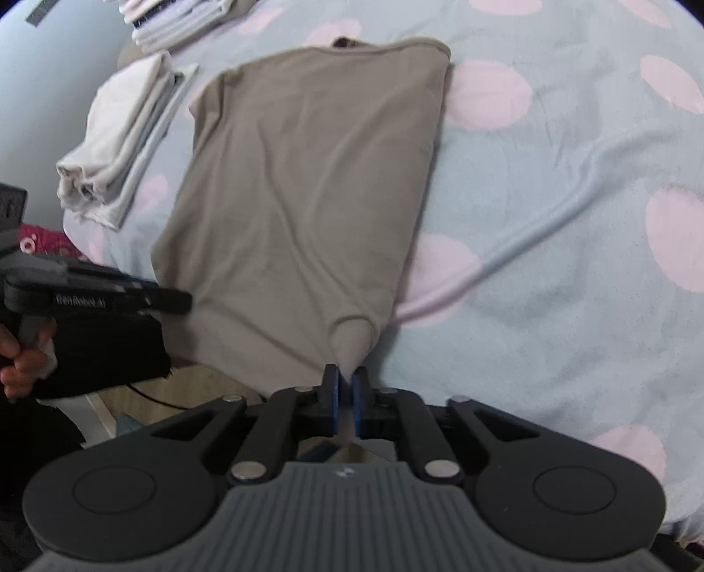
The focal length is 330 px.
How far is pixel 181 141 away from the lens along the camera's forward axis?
0.315 metres

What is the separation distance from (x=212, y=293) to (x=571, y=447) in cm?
22.4

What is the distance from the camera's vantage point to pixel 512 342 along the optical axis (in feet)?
0.501

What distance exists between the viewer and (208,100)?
0.252 meters

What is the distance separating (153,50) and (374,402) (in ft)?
2.415

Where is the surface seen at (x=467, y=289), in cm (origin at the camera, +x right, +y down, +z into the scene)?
(6.4, -0.4, 16.7)

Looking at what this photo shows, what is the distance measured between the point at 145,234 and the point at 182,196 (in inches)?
3.88

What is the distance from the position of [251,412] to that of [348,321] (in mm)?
79

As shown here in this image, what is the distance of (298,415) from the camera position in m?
0.086

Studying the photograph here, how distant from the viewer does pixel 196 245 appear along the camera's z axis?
0.234 meters

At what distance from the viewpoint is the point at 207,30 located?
393 mm

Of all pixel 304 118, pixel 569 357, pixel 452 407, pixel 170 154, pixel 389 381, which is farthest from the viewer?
pixel 170 154

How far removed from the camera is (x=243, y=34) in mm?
329

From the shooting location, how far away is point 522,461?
0.176ft

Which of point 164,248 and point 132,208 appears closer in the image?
point 164,248

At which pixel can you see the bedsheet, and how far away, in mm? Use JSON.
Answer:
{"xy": [572, 185], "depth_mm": 149}

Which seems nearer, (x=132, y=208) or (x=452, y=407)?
(x=452, y=407)

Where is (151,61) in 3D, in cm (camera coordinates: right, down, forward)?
(-25.6, -31.0, 29.7)
